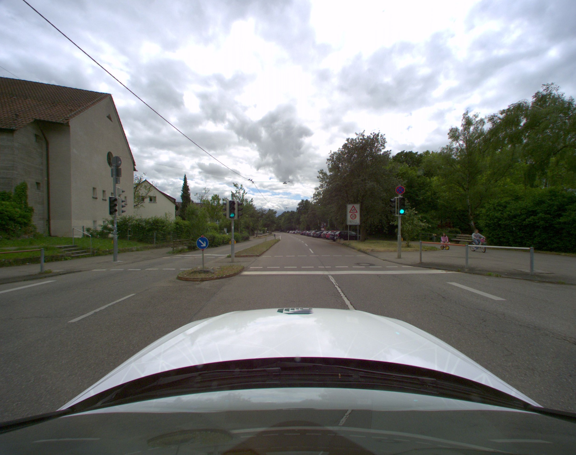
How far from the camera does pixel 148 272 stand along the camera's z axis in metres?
8.03

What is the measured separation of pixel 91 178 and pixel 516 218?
3196 centimetres

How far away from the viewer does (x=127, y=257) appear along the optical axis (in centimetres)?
1214

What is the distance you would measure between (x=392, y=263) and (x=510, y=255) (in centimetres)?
675

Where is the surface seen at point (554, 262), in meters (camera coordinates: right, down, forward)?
(10.65, 1.44, 8.74)

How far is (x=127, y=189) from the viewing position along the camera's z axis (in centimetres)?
2577

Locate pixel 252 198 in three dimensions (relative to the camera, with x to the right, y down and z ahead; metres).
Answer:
(-5.64, -3.82, 30.59)

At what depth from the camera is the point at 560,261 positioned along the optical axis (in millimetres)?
8936

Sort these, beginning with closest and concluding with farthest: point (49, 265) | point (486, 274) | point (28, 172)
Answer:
point (486, 274) → point (49, 265) → point (28, 172)

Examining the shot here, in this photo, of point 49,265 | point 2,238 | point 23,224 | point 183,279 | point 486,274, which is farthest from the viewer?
point 23,224

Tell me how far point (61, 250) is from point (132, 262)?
3.64m

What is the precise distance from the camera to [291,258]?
37.6ft

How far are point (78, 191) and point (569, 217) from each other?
104 ft

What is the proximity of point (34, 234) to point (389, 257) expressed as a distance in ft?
66.5

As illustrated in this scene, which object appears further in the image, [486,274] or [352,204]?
[352,204]

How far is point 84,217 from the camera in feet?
57.2

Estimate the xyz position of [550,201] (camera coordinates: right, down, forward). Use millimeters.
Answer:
(14772, -1376, 12323)

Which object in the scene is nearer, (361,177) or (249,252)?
(249,252)

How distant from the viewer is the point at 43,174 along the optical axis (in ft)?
50.1

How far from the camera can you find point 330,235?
29.3 meters

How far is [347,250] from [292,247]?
16.4ft

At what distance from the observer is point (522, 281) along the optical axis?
6.27 metres

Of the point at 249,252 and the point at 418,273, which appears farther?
the point at 249,252
